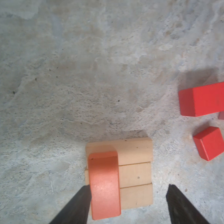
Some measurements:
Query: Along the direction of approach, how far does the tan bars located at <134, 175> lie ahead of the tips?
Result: 4.2 cm.
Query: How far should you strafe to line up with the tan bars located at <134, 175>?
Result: Right 0.6 cm.
